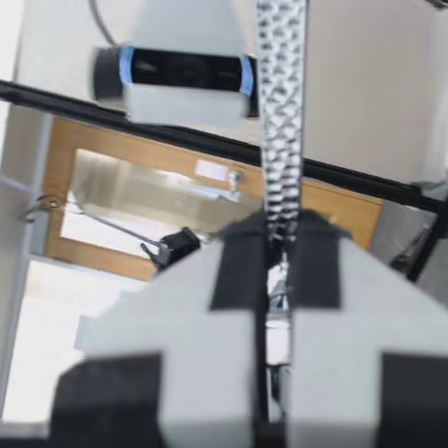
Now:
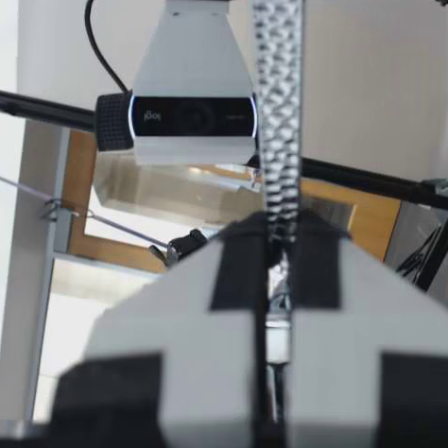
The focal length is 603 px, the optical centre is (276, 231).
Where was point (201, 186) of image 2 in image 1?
[179, 194]
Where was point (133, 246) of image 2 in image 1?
[109, 250]
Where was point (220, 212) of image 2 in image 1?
[198, 220]
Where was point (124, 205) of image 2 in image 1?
[101, 210]
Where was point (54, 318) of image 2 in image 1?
[27, 322]
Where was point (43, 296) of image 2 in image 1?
[17, 299]
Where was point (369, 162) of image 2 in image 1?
[357, 164]
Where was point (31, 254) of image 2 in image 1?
[6, 256]
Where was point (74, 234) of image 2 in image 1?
[51, 237]
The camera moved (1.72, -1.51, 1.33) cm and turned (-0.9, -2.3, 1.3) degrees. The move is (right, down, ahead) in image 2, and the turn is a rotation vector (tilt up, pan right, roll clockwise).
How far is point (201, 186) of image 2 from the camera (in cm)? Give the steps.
Match in image 1: (179, 194)
Lens distortion: small
Without the rotation = (179, 194) rotated by (0.9, 2.3, -1.3) degrees = (203, 187)
Shift in x = 203 - 201 = 2 px, too small to triangulate
Estimated depth: about 434.0 cm
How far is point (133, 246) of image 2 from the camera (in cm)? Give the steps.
Match in image 1: (109, 250)
Lens distortion: small
Without the rotation = (109, 250) rotated by (0.9, 2.3, -1.3) degrees = (135, 244)
Shift in x = 135 - 133 = 2 px, too small to triangulate
Estimated depth: about 450.6 cm
